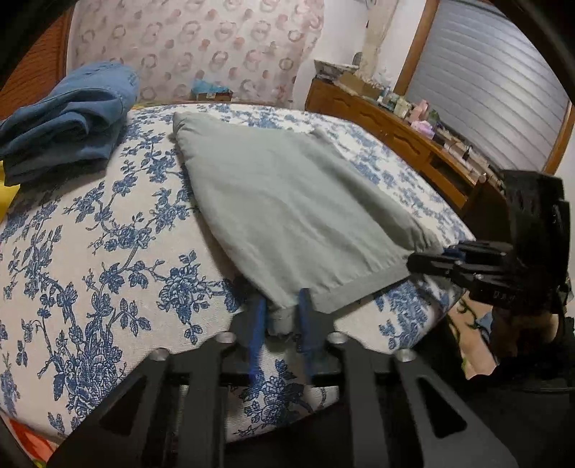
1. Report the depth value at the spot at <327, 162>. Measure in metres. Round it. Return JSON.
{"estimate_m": 0.22}
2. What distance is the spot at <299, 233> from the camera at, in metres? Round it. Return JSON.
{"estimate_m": 0.15}
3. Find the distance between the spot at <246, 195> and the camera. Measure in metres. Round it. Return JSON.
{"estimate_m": 0.16}
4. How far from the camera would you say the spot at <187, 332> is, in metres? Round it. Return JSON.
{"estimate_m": 0.10}
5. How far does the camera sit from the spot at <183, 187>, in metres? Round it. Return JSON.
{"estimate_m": 0.18}
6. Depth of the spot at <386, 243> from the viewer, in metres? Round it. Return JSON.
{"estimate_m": 0.18}
